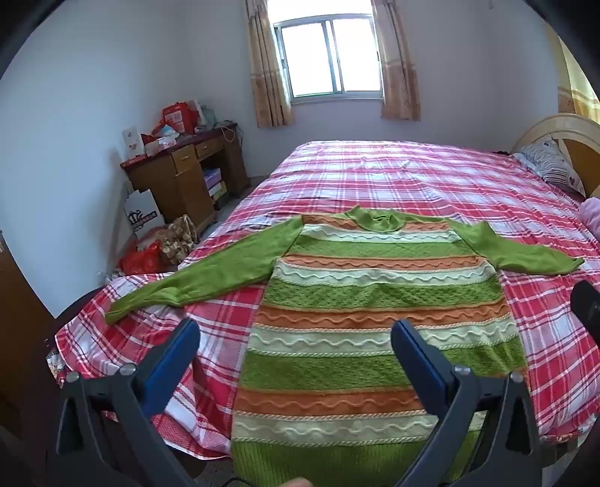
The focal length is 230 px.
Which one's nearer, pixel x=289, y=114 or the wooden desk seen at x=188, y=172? wooden desk seen at x=188, y=172
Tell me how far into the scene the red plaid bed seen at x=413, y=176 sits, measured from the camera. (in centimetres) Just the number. 69.6
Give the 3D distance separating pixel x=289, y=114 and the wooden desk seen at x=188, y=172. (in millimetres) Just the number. 1129
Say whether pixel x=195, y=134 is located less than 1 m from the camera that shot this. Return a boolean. false
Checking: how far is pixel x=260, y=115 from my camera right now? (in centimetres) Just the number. 196.5
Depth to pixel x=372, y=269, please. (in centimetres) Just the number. 36.3
